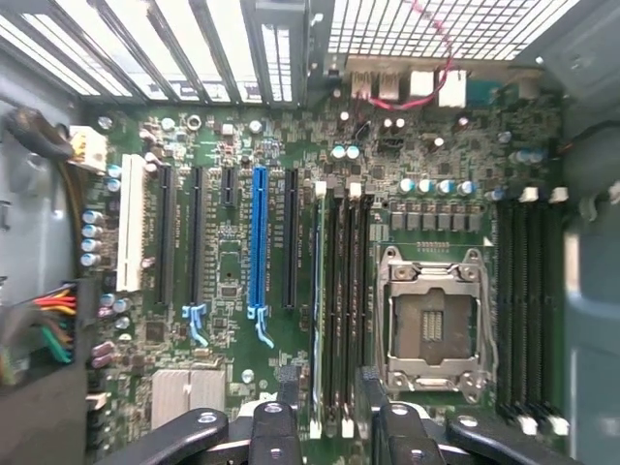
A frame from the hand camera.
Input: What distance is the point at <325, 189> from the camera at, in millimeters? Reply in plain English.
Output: From the viewpoint of this photo, the point at <325, 189> is 239 mm away.
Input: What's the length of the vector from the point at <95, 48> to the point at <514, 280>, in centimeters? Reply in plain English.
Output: The distance from the point at <95, 48> to the point at <514, 280> is 28.5 cm.
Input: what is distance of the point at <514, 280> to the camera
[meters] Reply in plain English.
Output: The z-distance from the camera to the point at <514, 280> is 0.258 m.
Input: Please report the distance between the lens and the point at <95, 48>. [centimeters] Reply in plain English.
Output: From the lens, the point at <95, 48> is about 18.9 cm away.
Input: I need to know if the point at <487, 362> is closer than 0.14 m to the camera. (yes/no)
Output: no
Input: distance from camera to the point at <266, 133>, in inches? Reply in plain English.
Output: Looking through the camera, the point at <266, 133> is about 10.2 in away.
